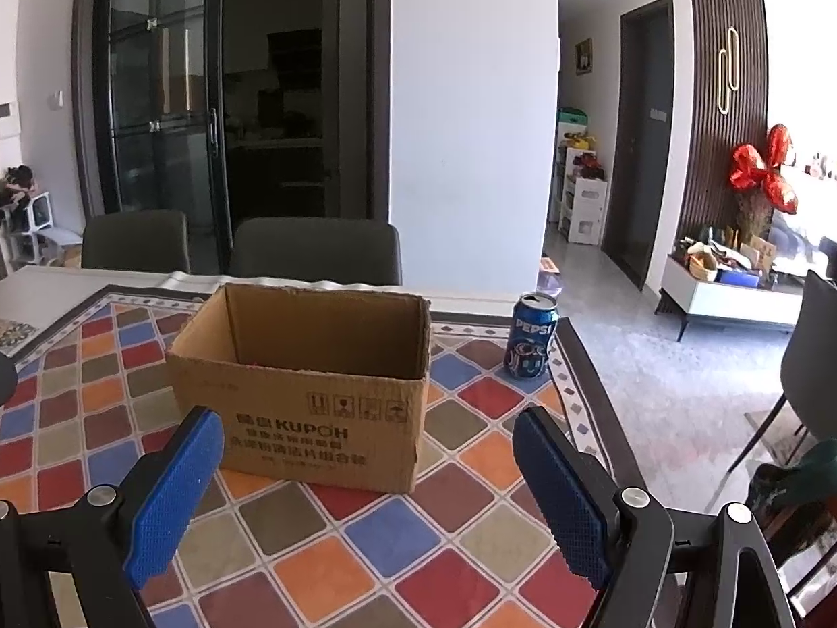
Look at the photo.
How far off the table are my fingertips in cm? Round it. 25 cm
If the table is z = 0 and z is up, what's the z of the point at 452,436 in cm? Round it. 0 cm
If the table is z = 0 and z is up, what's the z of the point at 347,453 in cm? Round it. 6 cm
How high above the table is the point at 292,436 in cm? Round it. 7 cm
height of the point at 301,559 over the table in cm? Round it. 0 cm
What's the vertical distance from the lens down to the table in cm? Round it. 34 cm
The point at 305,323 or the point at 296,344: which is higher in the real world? the point at 305,323
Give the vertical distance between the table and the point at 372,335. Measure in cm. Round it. 10 cm
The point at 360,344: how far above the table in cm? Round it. 9 cm
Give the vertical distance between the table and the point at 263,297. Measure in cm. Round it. 14 cm
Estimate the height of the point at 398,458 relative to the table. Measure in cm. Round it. 6 cm
